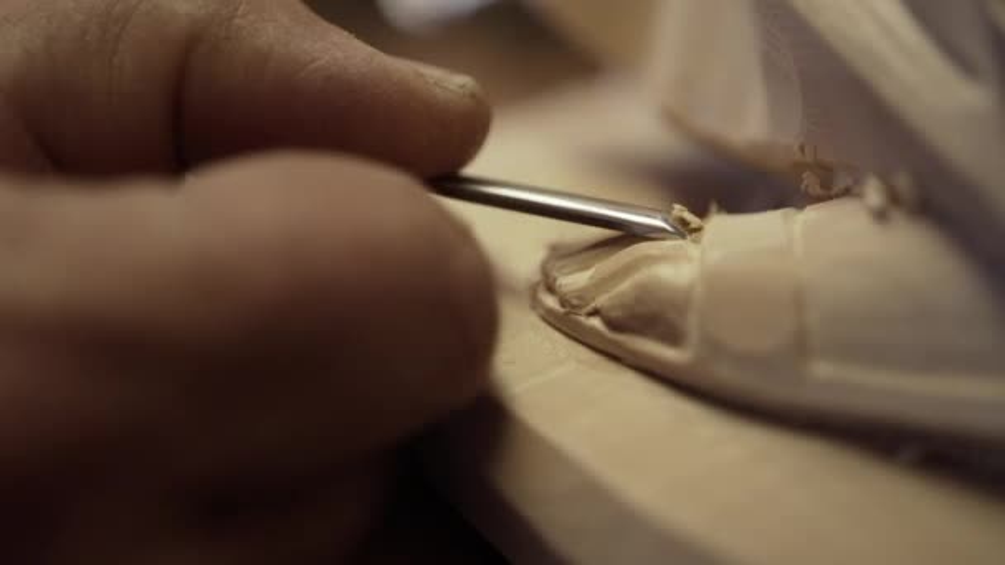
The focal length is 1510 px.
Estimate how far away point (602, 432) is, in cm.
17.3
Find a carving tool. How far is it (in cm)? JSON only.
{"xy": [562, 205], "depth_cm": 19.8}
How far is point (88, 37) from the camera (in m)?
0.201
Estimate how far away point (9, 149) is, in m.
0.199
